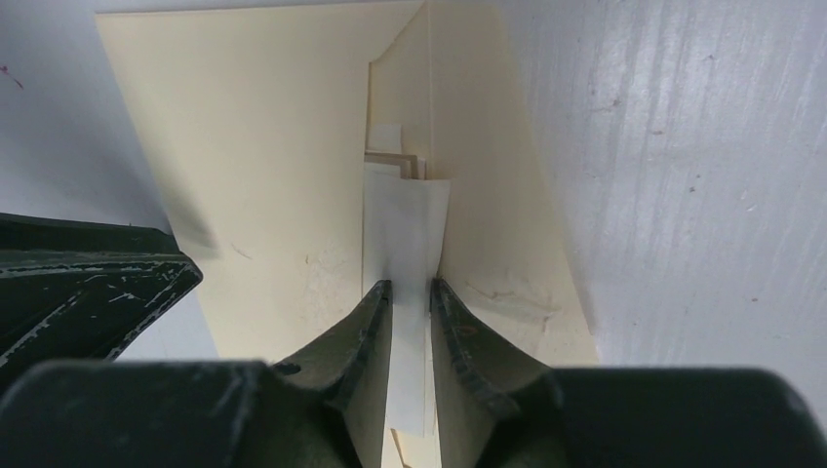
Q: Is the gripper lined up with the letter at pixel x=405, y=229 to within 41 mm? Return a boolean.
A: True
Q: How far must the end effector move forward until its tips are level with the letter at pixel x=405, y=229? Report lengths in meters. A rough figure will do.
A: 0.01 m
